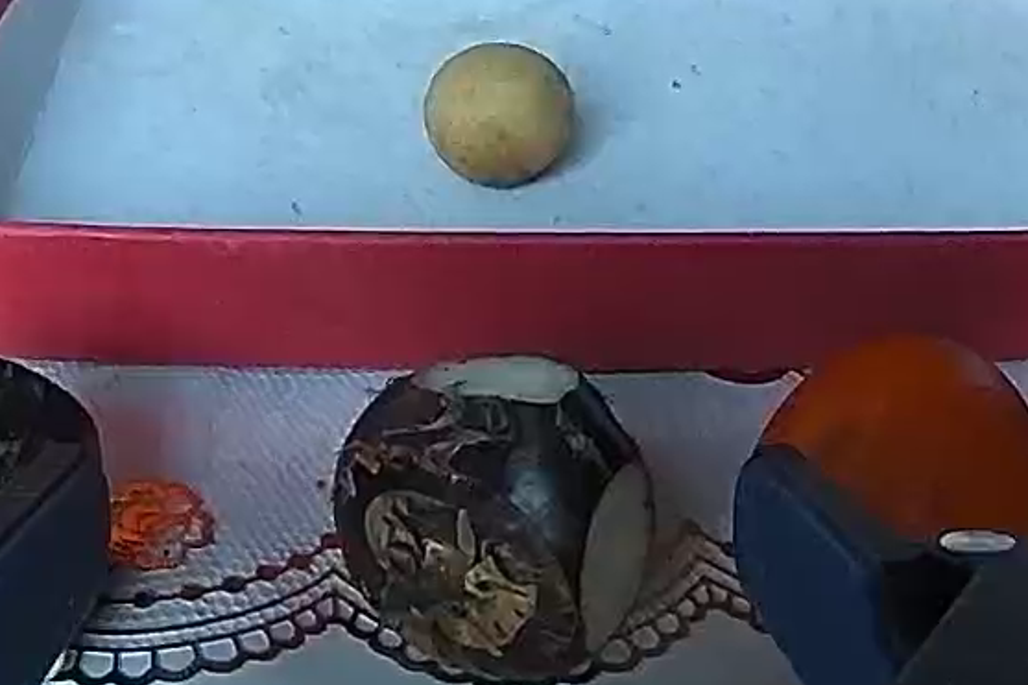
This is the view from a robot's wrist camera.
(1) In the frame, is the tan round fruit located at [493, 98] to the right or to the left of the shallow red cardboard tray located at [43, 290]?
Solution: right
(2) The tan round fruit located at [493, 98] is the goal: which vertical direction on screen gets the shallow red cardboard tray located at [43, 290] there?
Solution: up
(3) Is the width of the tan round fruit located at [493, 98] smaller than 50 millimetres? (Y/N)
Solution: Y
